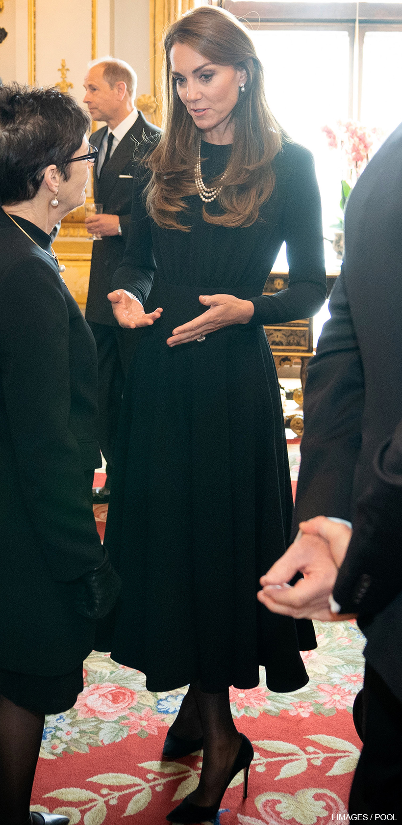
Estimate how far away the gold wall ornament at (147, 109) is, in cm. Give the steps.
Opposite edges: (142, 94), (150, 121)
True size ≈ 23.1 cm
Apparent size = √((150 − 142)² + (121 − 94)²) = 28 px
Focal length ≈ 720 px
Distance from the camera = focal length × true size / apparent size = 720 × 23.1 / 28 = 594.0 cm
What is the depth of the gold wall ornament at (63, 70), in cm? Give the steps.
Opposite edges: (64, 59), (58, 89)
True size ≈ 26.4 cm
Apparent size = √((64 − 58)² + (89 − 59)²) = 31 px
Distance from the camera = focal length × true size / apparent size = 720 × 26.4 / 31 = 613.2 cm
